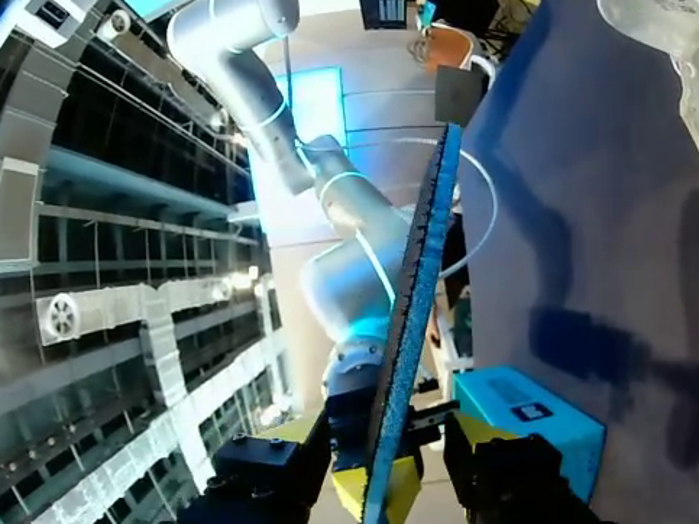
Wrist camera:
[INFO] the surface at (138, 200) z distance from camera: 397 centimeters.
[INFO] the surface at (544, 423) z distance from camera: 31 centimeters.
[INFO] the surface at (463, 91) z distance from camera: 128 centimeters.
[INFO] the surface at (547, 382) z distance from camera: 42 centimeters.
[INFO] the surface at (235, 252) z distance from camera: 649 centimeters.
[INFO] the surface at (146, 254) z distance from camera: 428 centimeters.
